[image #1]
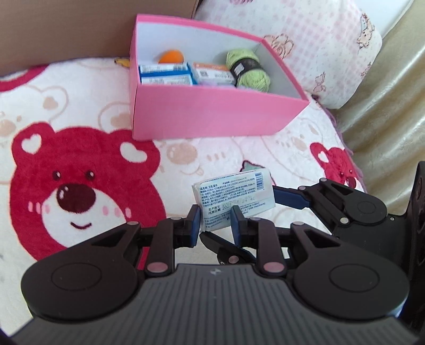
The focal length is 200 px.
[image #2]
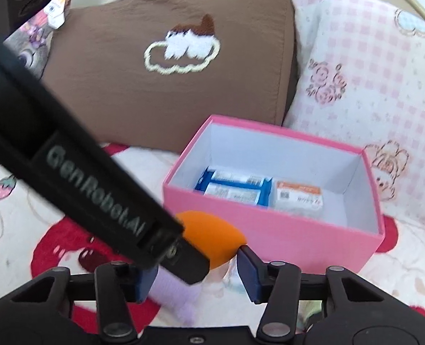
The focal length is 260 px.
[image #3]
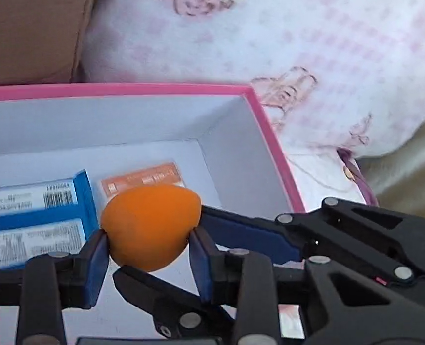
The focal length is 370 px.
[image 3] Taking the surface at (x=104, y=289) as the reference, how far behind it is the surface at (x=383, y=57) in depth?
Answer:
Approximately 99 mm.
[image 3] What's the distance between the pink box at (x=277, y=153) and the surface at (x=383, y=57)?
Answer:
Straight line: 208 mm.
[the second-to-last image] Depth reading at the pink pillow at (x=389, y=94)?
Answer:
The depth is 366 mm.
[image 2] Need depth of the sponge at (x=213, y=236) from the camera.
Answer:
140 mm or so.
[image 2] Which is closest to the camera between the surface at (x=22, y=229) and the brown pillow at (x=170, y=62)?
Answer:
The surface at (x=22, y=229), it seems.
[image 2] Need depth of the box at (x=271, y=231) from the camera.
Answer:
Approximately 311 mm.
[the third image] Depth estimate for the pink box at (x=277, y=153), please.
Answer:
That's 341 mm.
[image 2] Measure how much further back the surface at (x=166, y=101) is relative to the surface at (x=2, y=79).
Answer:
449 mm, approximately.
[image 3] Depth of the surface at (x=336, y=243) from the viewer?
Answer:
Its depth is about 147 mm.
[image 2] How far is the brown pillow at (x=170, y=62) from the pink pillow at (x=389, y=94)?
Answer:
Close to 395 mm.
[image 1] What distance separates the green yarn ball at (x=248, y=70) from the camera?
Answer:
Looks like 355 mm.
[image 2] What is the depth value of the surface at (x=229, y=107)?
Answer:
467 mm, roughly.
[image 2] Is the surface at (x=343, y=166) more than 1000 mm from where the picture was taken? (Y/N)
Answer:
N.
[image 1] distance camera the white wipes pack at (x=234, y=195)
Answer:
Approximately 160 mm.
